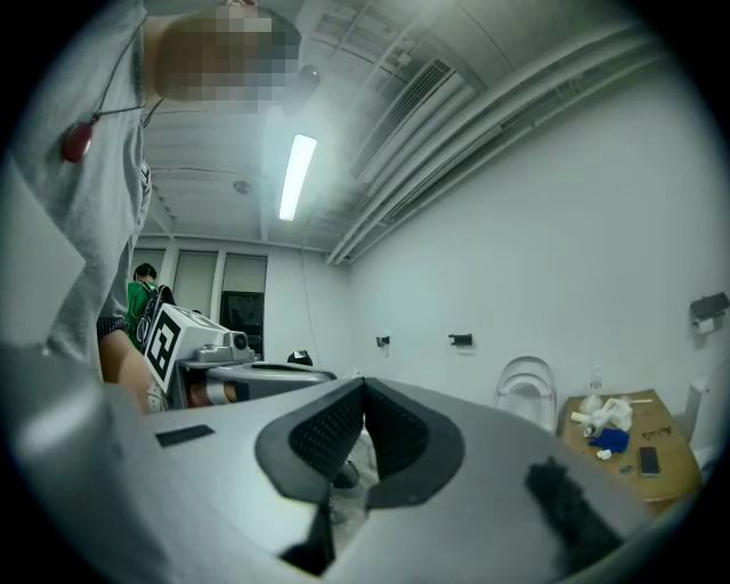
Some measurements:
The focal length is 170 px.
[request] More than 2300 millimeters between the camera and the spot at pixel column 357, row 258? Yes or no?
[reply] Yes.
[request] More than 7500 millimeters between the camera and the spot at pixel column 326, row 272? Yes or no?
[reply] No.
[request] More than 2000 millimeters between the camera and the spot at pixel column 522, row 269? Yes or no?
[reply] No.
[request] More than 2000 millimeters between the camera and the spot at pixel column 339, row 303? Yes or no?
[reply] Yes.
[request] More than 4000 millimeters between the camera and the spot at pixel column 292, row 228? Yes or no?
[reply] No.
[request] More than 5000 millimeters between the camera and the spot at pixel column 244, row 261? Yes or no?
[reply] No.
